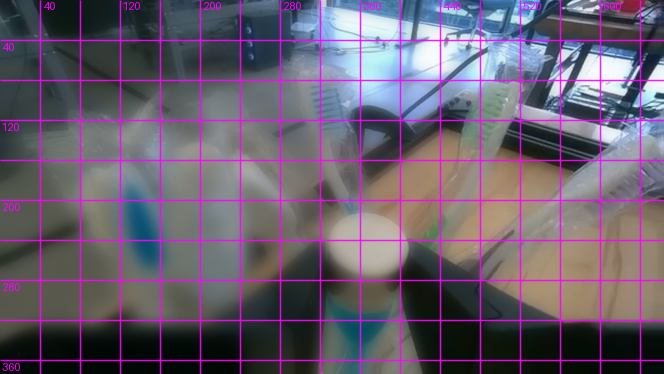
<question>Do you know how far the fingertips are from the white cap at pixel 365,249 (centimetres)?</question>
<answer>2.1 cm</answer>
